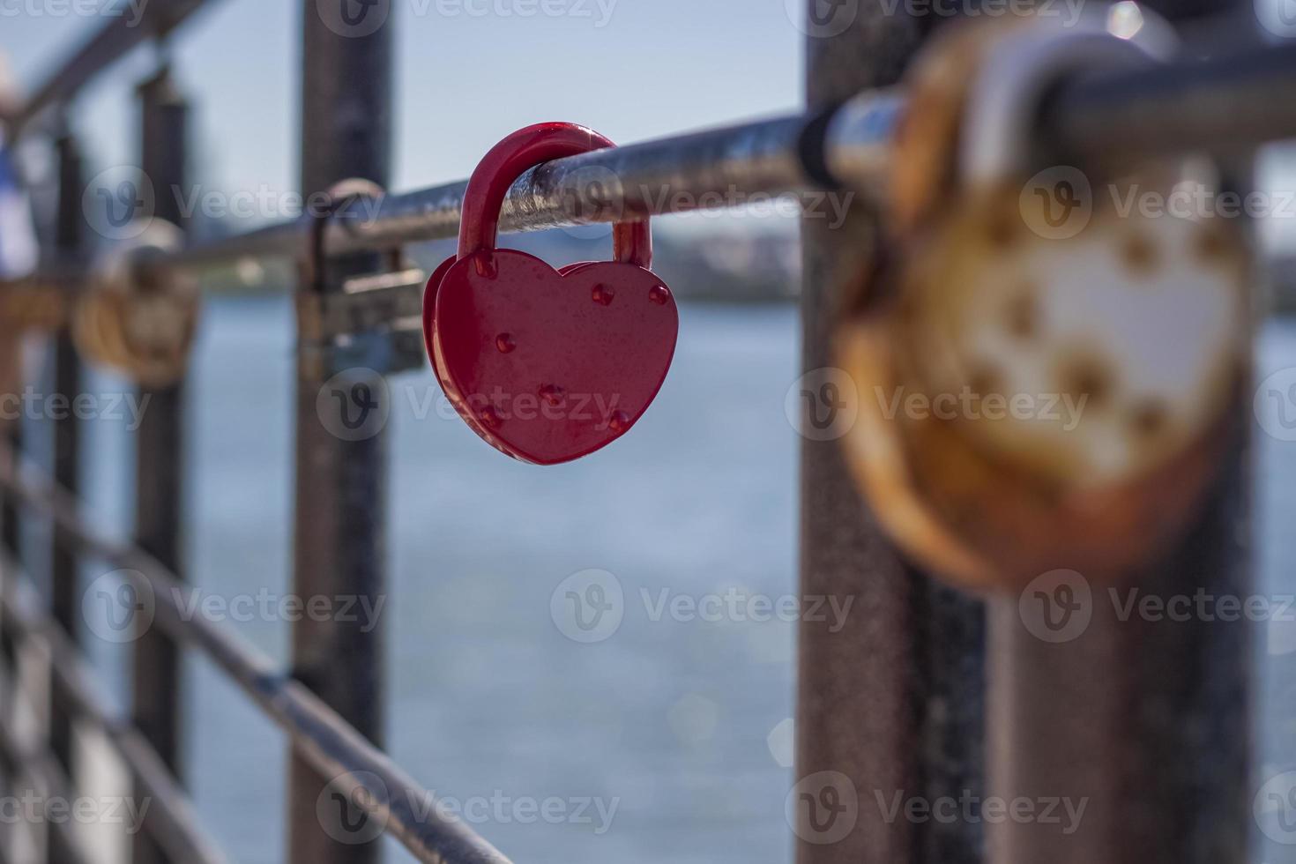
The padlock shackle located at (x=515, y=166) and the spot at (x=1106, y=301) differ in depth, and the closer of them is the spot at (x=1106, y=301).
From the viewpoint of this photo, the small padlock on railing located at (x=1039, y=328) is 28 cm away.
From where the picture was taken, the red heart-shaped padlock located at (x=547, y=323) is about 44 cm away.
